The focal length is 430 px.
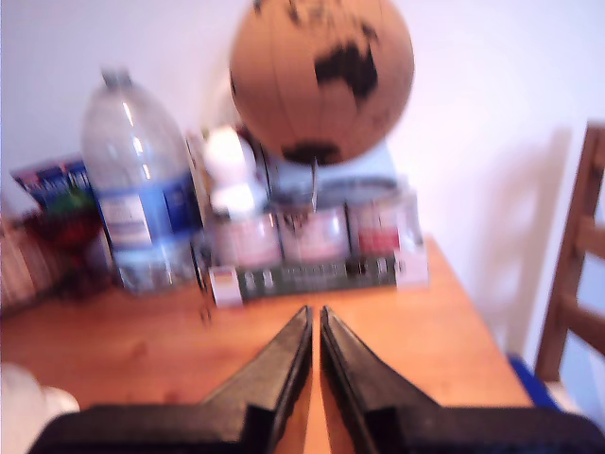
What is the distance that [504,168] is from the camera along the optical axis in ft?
2.46

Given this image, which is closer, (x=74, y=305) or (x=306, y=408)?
(x=306, y=408)

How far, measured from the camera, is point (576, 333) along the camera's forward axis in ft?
2.17

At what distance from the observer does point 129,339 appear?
1.868 ft

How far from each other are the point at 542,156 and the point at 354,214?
1.266 feet

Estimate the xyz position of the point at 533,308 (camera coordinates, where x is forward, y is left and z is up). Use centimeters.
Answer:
(83.7, -43.6, -15.9)

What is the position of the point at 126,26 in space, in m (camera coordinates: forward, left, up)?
(0.725, 0.305, 0.336)

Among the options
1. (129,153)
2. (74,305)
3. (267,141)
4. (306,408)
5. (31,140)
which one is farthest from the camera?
(31,140)

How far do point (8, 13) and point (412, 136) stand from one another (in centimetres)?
72.3

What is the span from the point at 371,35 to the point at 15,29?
637 mm

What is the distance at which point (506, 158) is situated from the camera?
74.1 centimetres

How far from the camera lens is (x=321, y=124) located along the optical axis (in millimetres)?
519

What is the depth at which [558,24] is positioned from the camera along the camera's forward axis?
663 mm

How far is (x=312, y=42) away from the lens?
0.48 meters

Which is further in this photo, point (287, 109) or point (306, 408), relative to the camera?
point (287, 109)

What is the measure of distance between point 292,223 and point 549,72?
0.48m

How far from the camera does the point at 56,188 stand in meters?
0.70
